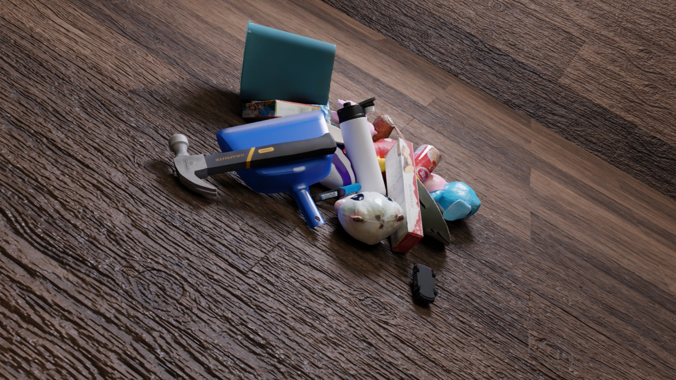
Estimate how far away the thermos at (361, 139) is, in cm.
111.3
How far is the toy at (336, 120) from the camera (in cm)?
142.8
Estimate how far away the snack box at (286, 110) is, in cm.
120.8
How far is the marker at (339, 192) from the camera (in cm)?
104.6
